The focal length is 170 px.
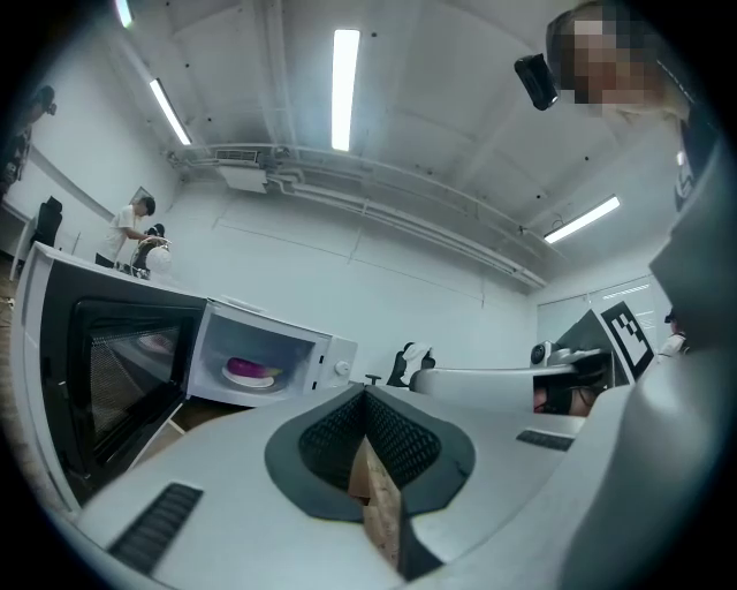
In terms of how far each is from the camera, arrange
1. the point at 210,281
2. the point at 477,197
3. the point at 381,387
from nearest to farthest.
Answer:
1. the point at 381,387
2. the point at 210,281
3. the point at 477,197

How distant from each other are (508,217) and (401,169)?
158.7 cm

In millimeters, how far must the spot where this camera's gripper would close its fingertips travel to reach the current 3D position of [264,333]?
634

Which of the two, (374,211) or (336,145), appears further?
(374,211)

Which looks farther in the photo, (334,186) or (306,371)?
(334,186)

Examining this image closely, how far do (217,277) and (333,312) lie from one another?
1980 millimetres

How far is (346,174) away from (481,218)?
7.703ft

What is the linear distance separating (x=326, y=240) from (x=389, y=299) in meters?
1.34

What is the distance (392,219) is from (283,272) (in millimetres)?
1762

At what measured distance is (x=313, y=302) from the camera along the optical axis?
2391 mm

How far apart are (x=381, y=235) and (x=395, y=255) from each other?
405mm

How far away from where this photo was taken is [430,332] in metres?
2.51

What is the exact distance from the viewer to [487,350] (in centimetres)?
256.6

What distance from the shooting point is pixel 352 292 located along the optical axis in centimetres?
249.8

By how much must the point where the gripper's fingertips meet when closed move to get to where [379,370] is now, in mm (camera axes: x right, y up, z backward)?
(139, -980, -2173)

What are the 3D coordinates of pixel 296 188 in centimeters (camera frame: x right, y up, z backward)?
(-106.7, 158.6, -223.1)

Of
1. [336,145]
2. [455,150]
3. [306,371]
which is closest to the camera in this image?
[306,371]

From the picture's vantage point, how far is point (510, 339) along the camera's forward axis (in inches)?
105.68

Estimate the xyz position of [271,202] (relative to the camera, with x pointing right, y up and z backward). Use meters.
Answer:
(-1.736, 1.663, -2.649)

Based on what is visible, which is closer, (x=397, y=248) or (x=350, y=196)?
(x=350, y=196)

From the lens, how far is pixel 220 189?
254.3 cm

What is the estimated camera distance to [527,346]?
106.93 inches

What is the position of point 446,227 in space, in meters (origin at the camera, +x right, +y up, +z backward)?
(1.264, 1.110, -2.602)

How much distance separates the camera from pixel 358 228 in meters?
2.74

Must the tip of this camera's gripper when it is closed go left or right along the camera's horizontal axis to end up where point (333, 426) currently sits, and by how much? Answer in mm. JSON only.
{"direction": "left", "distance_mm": 25}

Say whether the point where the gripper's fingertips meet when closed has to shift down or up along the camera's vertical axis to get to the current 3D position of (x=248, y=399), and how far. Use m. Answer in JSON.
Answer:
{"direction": "down", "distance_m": 0.205}

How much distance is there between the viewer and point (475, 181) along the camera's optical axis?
2293 millimetres
